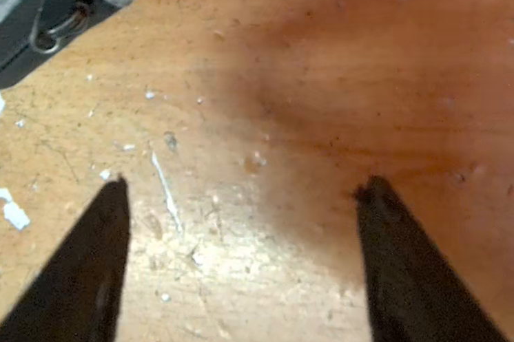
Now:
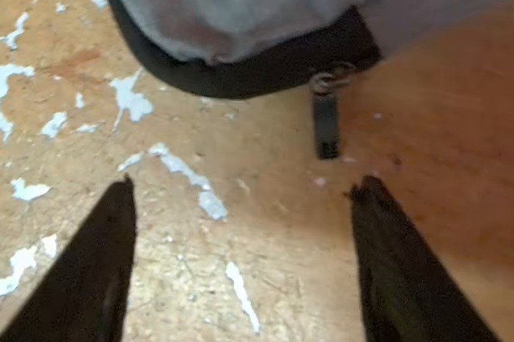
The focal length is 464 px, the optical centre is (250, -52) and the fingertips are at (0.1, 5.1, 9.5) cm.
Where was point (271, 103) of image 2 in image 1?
[54, 102]
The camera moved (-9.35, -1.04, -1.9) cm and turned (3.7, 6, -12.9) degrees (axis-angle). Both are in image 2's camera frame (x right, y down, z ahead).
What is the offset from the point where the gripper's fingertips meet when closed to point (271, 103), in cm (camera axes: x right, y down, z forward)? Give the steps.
Match in image 1: (54, 102)
Lens distortion: small
Without the rotation = (54, 102) rotated by (-3.7, -6, 12.9) degrees = (-47, 88)
Disparity in x = -47 - 271 = -318 px
Pixels from centre = -47 - 250 = -297 px
Depth = (focal length · move right - pixels from centre · move ahead) / disparity = (464 · (-9.35) - (-297) · (-1.9)) / (-318) = (-4338.4 - 564.3) / (-318) = -4902.7 / (-318) = 15.4 cm
Right of the camera ≈ 0.7 cm
Down from the camera ≈ 4.8 cm
From the fingertips = (right, down, depth) - fingertips = (0.7, 4.8, 15.4) - (0.1, 5.1, 9.5) = (0.6, -0.3, 5.9) cm
Would the fingertips close on that exact spot? no
